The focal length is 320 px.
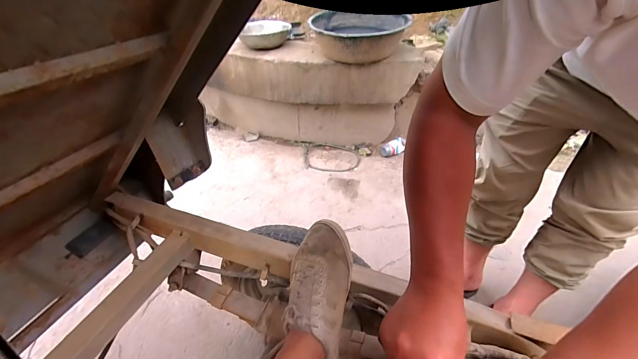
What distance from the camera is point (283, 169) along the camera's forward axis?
158.7cm

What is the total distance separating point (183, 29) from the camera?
0.425m

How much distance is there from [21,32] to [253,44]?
1318 mm

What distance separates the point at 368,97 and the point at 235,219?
31.86 inches

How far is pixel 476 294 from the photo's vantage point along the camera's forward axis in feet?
3.423

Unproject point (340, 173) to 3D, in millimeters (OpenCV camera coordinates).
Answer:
(104, -27, 1534)

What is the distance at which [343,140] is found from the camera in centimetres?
171.1

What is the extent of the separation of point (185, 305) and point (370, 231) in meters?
0.692

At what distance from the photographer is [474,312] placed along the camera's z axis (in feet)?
1.713

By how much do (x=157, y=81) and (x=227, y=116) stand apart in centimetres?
146.0

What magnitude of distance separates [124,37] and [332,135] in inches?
53.67

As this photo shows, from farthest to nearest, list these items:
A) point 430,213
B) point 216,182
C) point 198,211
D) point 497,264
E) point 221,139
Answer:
point 221,139, point 216,182, point 198,211, point 497,264, point 430,213

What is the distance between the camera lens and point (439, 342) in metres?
0.330

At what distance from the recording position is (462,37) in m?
0.353

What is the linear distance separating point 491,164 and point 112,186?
846 millimetres

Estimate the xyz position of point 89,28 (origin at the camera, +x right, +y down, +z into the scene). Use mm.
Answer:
(-244, -160, 337)

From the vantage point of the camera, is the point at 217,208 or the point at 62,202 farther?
the point at 217,208

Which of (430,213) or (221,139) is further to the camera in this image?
(221,139)

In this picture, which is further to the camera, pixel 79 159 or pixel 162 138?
pixel 162 138

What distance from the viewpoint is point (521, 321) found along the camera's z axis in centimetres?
49.6

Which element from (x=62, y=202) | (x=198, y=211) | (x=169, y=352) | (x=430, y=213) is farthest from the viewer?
(x=198, y=211)

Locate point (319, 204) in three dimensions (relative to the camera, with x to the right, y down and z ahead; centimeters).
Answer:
(0.1, 10.7, 138.1)

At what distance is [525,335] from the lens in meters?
0.492
